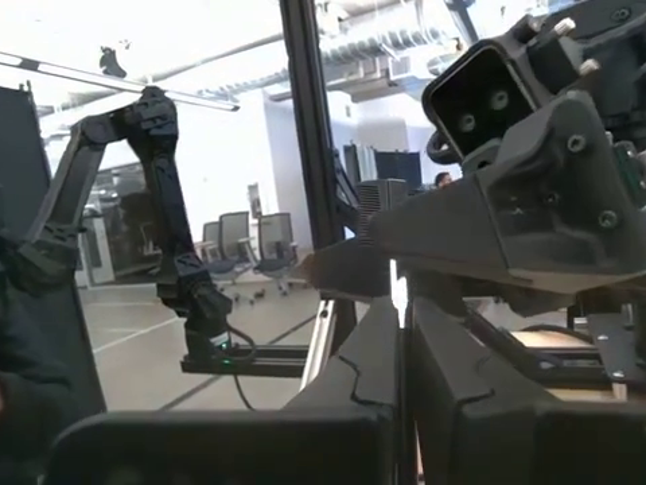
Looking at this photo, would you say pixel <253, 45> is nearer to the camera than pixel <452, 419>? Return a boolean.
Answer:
false
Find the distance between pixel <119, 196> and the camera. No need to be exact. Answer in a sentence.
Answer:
That's 4.3 m.
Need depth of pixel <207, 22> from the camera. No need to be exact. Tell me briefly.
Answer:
Roughly 4.0 m.
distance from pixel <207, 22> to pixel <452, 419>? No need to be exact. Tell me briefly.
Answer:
Somewhere around 4.5 m.
